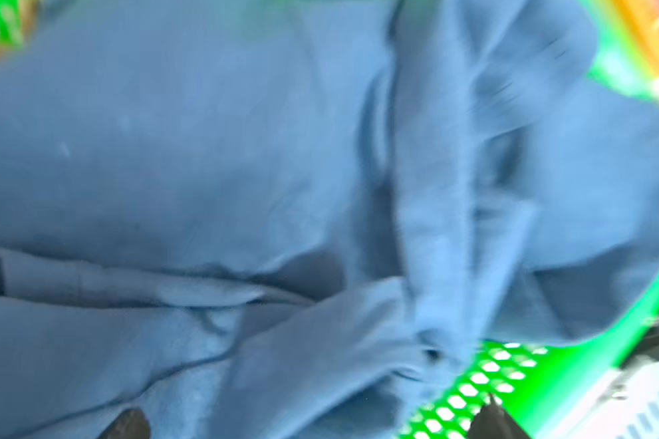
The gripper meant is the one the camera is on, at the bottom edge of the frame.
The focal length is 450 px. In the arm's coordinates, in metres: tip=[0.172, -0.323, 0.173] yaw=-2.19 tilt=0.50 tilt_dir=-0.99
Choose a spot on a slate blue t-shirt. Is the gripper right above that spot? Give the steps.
Slate blue t-shirt: at (176, 156)
Where the gripper would land: (287, 346)
Error right in the picture ≈ -0.035 m
Error up in the picture ≈ 0.057 m
Picture right, in the arm's axes = (cos(yaw), sin(yaw)) = (cos(-2.19), sin(-2.19)) = (-0.580, -0.814)
Picture up, in the arm's axes = (-sin(yaw), cos(yaw)) = (0.814, -0.580)
Move = error right × picture right + error up × picture up = -0.035 × (-0.580, -0.814) + 0.057 × (0.814, -0.580) = (0.067, -0.005) m
Target = tip + move = (0.172, -0.323) + (0.067, -0.005) = (0.239, -0.328) m
Distance to move = √(0.067² + (-0.005)²) = 0.067 m
Lined up (within 0.02 m)? 0.067 ≥ 0.02, so no
